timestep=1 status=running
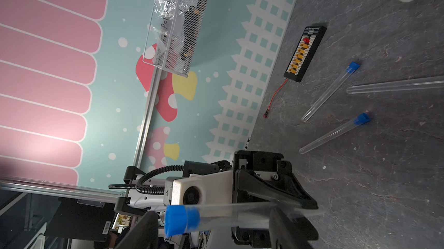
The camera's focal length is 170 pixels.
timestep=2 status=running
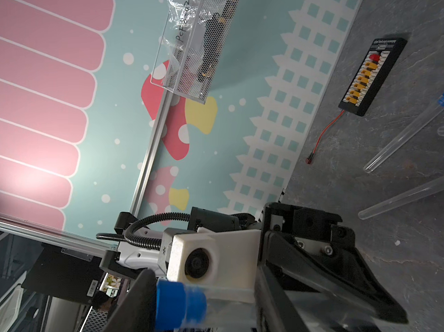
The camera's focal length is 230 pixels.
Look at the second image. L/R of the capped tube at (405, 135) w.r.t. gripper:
right
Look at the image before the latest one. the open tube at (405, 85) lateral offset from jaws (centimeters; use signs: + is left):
-31
